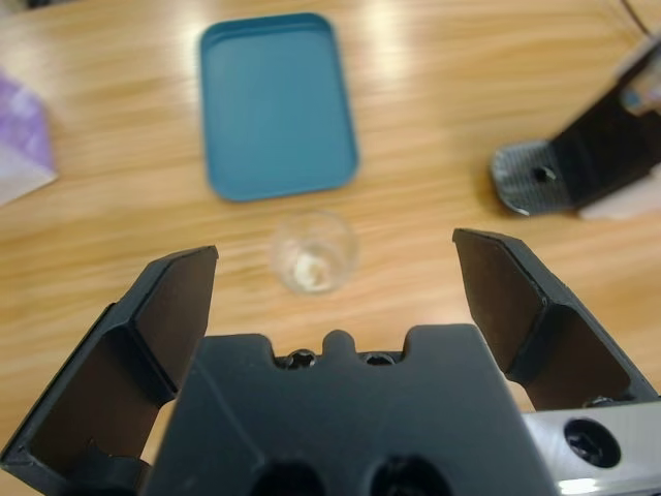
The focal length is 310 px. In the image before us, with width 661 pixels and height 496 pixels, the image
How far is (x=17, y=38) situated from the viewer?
37.5 centimetres

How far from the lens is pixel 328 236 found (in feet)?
1.098

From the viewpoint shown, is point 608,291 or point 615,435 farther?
point 608,291

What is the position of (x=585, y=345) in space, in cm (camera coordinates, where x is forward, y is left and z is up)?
(6.9, -5.7, -1.8)

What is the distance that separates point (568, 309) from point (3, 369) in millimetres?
463

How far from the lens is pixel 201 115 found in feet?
1.158

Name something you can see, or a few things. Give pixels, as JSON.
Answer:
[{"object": "clear glass", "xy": [312, 253]}]

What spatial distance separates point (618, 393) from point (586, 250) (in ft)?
1.175

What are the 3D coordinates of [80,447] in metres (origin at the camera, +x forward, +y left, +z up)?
(0.062, 0.053, -0.037)

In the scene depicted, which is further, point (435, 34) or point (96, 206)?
point (435, 34)

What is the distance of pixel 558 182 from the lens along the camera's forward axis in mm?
327

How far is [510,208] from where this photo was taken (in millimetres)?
323

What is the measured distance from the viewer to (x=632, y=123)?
24.7 centimetres

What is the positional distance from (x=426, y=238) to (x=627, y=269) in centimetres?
22.9

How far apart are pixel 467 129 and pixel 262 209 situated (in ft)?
0.850

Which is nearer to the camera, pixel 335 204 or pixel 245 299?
pixel 245 299

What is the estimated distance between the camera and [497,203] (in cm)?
34.8

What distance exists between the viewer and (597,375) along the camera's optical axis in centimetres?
6.6
